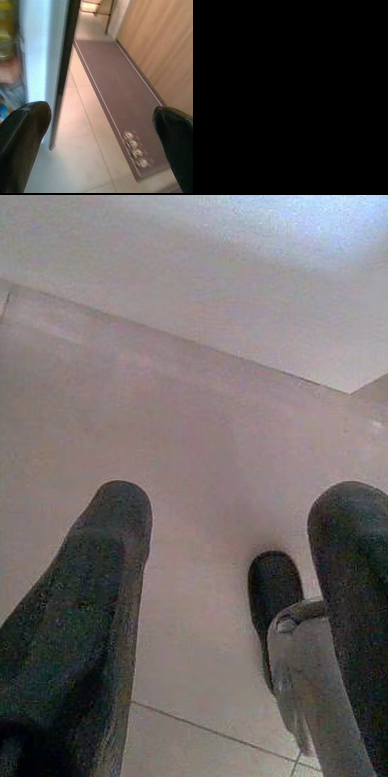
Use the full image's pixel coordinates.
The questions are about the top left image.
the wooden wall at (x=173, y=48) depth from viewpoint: 45.0 in
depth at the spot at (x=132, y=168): 33.5 in
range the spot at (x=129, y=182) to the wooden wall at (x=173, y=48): 36.1 in
